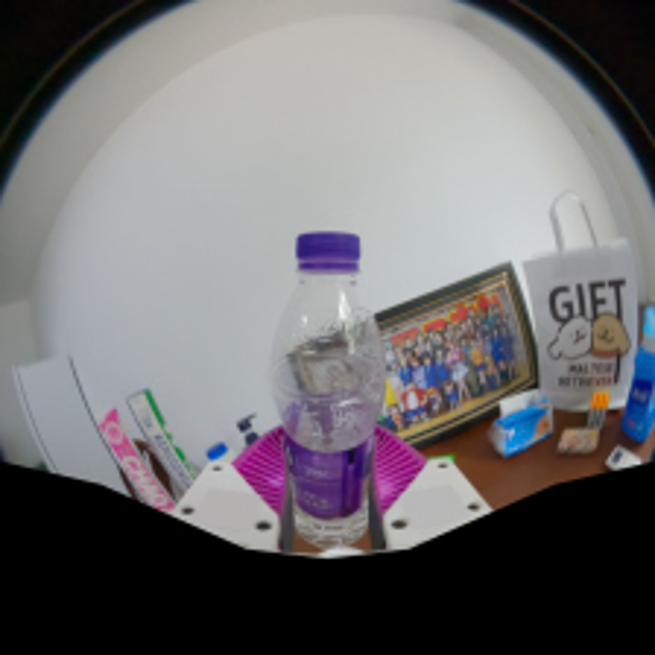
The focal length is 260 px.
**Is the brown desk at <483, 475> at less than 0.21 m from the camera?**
No

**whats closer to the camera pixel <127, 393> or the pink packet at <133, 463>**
pink packet at <133, 463>

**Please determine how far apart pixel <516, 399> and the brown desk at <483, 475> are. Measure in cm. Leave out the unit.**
16.0

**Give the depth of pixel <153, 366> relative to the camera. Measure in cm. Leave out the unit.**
69.9

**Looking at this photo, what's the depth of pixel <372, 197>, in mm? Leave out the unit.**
580

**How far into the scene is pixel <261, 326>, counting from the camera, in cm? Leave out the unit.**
64.9

